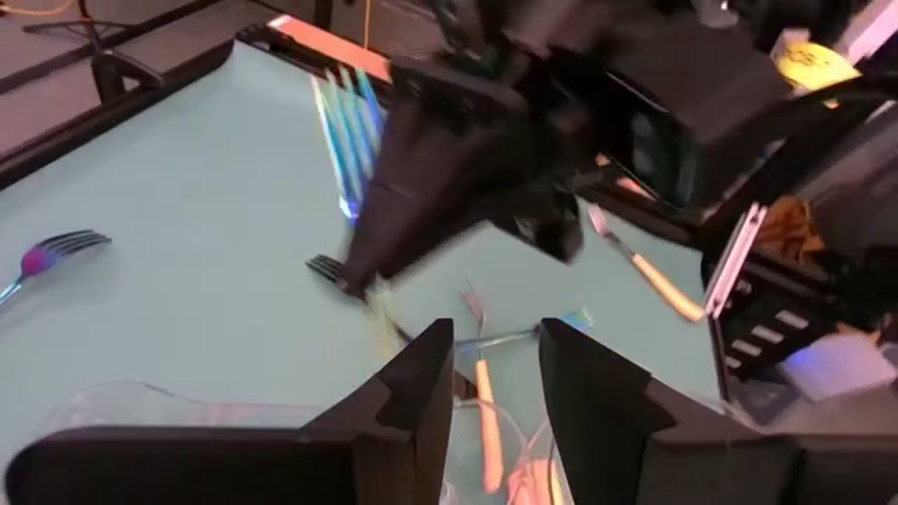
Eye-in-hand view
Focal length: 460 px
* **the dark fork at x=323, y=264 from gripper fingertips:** 14.5 inches
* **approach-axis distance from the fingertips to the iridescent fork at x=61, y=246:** 9.8 inches
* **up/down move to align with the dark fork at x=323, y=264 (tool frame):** Down 4.1 inches
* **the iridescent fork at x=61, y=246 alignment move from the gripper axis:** Left 13.0 inches / down 2.4 inches
